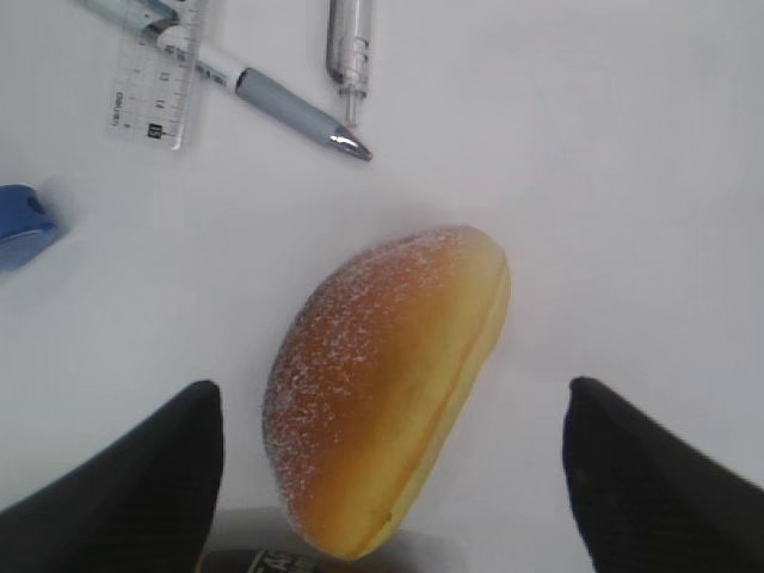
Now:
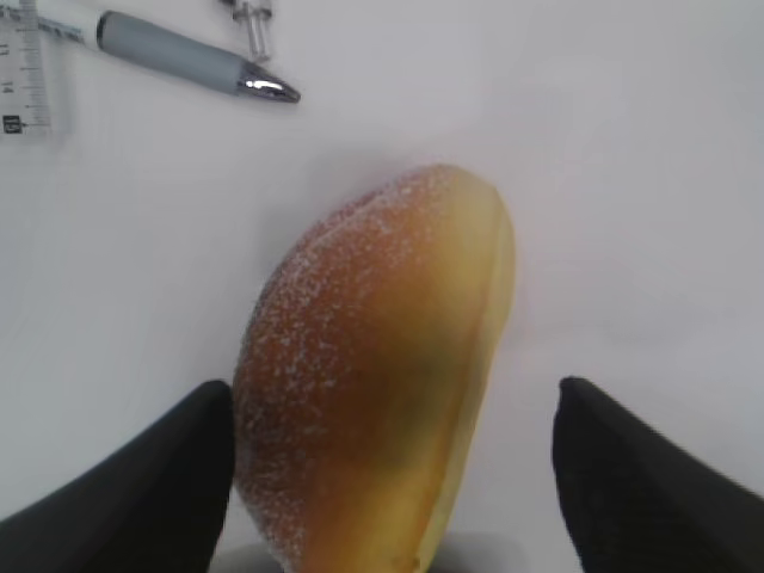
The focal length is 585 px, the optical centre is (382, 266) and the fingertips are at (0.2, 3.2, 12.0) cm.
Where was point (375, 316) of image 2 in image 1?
[401, 317]
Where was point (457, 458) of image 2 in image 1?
[437, 442]
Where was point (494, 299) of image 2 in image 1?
[489, 327]
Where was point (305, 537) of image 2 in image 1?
[312, 475]
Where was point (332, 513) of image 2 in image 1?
[338, 459]
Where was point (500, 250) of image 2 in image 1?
[500, 293]
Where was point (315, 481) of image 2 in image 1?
[332, 431]
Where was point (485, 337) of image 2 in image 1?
[477, 353]
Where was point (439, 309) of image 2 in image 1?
[448, 324]
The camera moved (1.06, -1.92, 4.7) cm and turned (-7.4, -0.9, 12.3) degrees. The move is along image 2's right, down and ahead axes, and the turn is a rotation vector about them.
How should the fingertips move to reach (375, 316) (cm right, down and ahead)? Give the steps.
In image 1: (401, 317)
Lens distortion: small
With the camera's turn undone = (401, 317) rotated by (7.4, 0.9, -12.3) degrees = (412, 236)
Shift in y = 236 - 316 = -80 px
Pixels from centre = 236 - 266 = -30 px
Depth = (focal length · move down - pixels from centre · move ahead) / shift = (585 · (-1.92) - (-30) · 4.7) / (-80) = (-1123.2 - (-141)) / (-80) = -982.2 / (-80) = 12.3 cm
Right of the camera = (x - centre x) · depth / focal length = (375 - 382) · 12.3 / 585 = -0.1 cm
Down from the camera = (y - centre y) · depth / focal length = (316 - 266) · 12.3 / 585 = 1.1 cm
Offset = (right, down, depth) - fingertips = (-0.1, 1.1, 12.3) - (0.2, 3.2, 12.0) = (-0.3, -2.1, 0.3) cm
Between the fingers? no
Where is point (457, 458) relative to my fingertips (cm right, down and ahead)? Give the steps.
In image 1: (437, 442)
Lens distortion: small
With the camera's turn undone = (437, 442) rotated by (7.4, 0.9, -12.3) degrees = (472, 347)
Shift in y = 347 - 458 = -111 px
Pixels from centre = 347 - 266 = 81 px
Depth = (focal length · move down - pixels from centre · move ahead) / shift = (585 · (-1.92) - 81 · 4.7) / (-111) = (-1123.2 - 380.7) / (-111) = -1503.9 / (-111) = 13.5 cm
Right of the camera = (x - centre x) · depth / focal length = (457 - 382) · 13.5 / 585 = 1.7 cm
Down from the camera = (y - centre y) · depth / focal length = (458 - 266) · 13.5 / 585 = 4.4 cm
Offset = (right, down, depth) - fingertips = (1.7, 4.4, 13.5) - (0.2, 3.2, 12.0) = (1.5, 1.2, 1.5) cm
Between the fingers? maybe
